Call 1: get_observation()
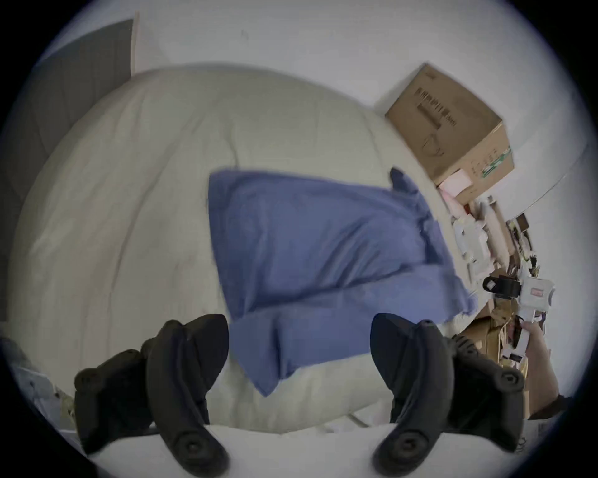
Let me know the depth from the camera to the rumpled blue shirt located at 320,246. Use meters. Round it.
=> 0.26
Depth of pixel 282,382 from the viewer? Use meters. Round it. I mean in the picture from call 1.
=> 0.16
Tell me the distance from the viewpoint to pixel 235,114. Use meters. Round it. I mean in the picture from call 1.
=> 0.33
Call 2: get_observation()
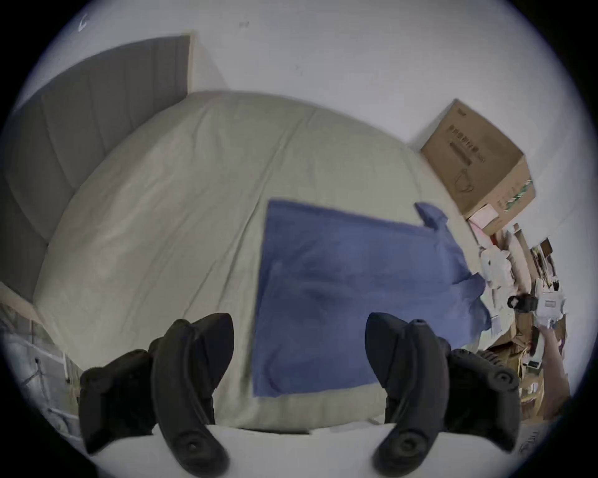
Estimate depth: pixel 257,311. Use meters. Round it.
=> 0.22
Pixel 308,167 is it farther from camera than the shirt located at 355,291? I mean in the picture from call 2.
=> Yes
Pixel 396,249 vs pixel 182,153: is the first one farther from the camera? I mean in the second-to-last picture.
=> Yes
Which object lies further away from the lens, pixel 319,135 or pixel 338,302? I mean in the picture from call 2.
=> pixel 319,135
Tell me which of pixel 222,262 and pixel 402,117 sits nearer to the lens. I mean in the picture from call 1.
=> pixel 222,262
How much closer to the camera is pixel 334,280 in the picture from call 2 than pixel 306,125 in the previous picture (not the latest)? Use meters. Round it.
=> 0.13
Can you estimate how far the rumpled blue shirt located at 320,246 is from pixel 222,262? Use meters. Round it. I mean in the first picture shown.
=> 0.14
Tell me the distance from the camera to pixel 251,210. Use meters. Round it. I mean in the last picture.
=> 0.30
